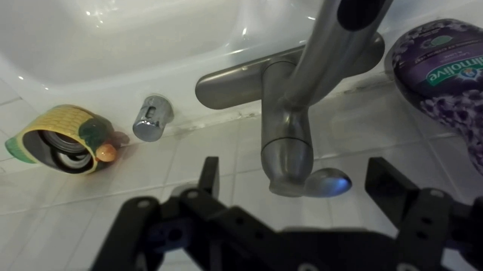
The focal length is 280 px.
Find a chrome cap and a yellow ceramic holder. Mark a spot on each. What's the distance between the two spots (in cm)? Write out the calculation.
Chrome cap: pixel (152, 120), depth ≈ 38.2 cm
Yellow ceramic holder: pixel (60, 132), depth ≈ 40.3 cm
Offset in the image plane ≈ 14.0 cm
Depth offset = 40.3 − 38.2 = 2.1 cm
Total distance = √(offset in the image plane² + depth offset²) = √(14.0² + 2.1²) = 14.2 cm
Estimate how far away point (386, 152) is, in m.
0.31
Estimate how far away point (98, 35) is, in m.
0.53
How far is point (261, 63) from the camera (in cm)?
36.8
